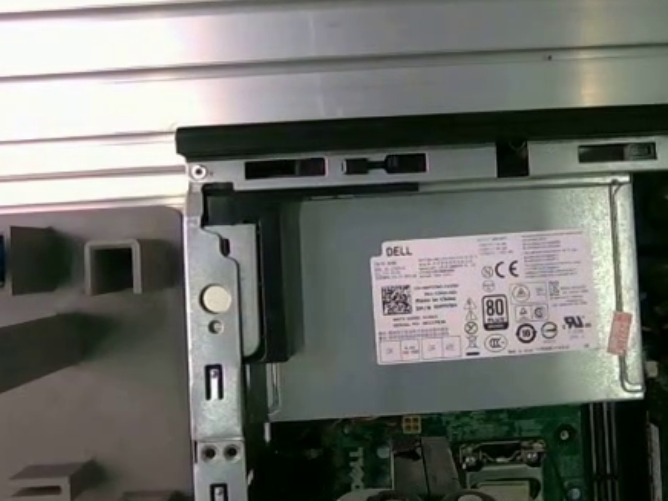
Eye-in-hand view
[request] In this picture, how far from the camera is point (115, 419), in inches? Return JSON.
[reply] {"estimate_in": 14.7}
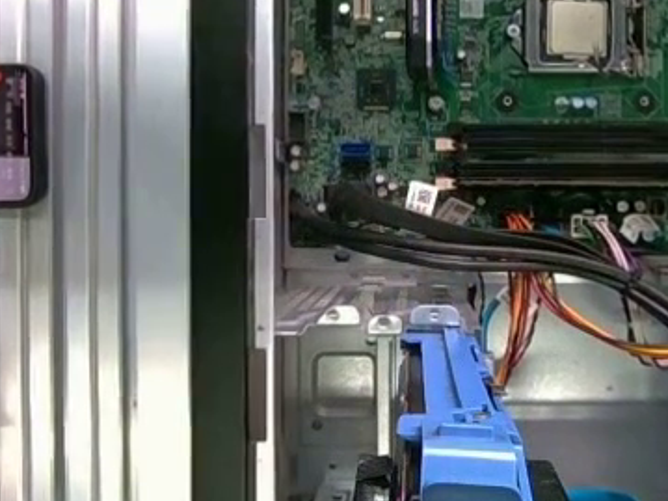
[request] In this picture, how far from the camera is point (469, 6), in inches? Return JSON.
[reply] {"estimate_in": 15.2}
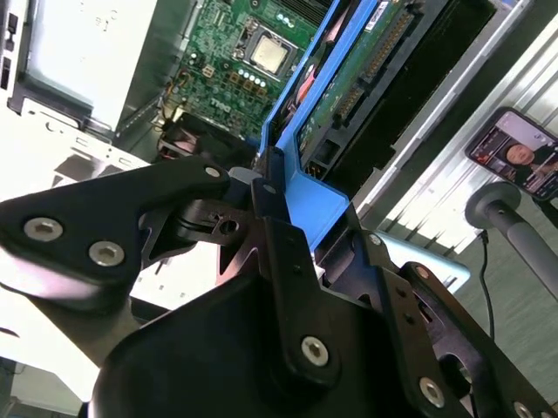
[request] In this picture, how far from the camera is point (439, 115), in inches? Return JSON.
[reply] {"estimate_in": 11.3}
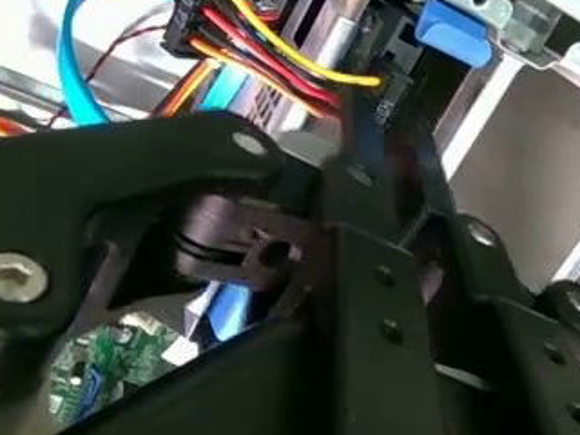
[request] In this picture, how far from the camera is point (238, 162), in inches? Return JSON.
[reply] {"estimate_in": 4.3}
